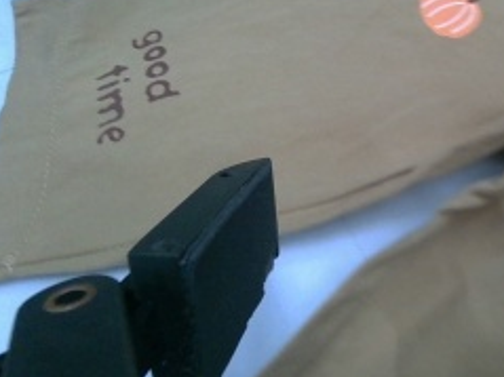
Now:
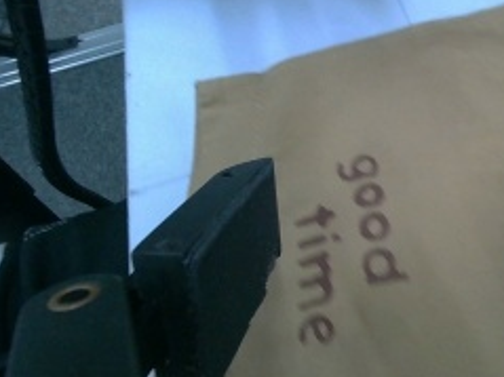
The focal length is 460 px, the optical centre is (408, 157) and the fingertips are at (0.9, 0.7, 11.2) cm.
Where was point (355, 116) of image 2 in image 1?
[145, 7]
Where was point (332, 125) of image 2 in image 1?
[126, 15]
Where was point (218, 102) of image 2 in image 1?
[31, 11]
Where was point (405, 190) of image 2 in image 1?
[182, 45]
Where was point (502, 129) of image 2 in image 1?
out of view
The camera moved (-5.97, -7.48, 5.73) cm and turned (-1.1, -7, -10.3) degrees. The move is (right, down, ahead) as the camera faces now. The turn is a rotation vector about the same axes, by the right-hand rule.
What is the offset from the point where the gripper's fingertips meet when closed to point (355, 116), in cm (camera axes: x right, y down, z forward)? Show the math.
In image 1: (145, 7)
Lens distortion: small
Without the rotation = (145, 7) rotated by (1.1, 7, 10.3) degrees = (243, -32)
Shift in y = -32 - 116 = -148 px
Pixels from centre = -32 - 157 = -189 px
Depth = (focal length * move down - pixels from centre * move ahead) / shift = (460 * (-7.48) - (-189) * 5.73) / (-148) = (-3440.8 - (-1082.97)) / (-148) = -2357.83 / (-148) = 15.9 cm
Right of the camera = (x - centre x) * depth / focal length = (355 - 408) * 15.9 / 460 = -1.8 cm
Down from the camera = (y - centre y) * depth / focal length = (116 - 157) * 15.9 / 460 = -1.4 cm
Offset = (right, down, depth) - fingertips = (-1.8, -1.4, 15.9) - (0.9, 0.7, 11.2) = (-2.7, -2.1, 4.7) cm
Between the fingers? no
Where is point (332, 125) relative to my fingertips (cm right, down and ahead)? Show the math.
In image 1: (126, 15)
Lens distortion: small
Without the rotation = (126, 15) rotated by (1.1, 7, 10.3) degrees = (225, -27)
Shift in y = -27 - 125 = -152 px
Pixels from centre = -27 - 157 = -184 px
Depth = (focal length * move down - pixels from centre * move ahead) / shift = (460 * (-7.48) - (-184) * 5.73) / (-152) = (-3440.8 - (-1054.32)) / (-152) = -2386.48 / (-152) = 15.7 cm
Right of the camera = (x - centre x) * depth / focal length = (332 - 408) * 15.7 / 460 = -2.6 cm
Down from the camera = (y - centre y) * depth / focal length = (125 - 157) * 15.7 / 460 = -1.1 cm
Offset = (right, down, depth) - fingertips = (-2.6, -1.1, 15.7) - (0.9, 0.7, 11.2) = (-3.5, -1.8, 4.5) cm
Between the fingers? no
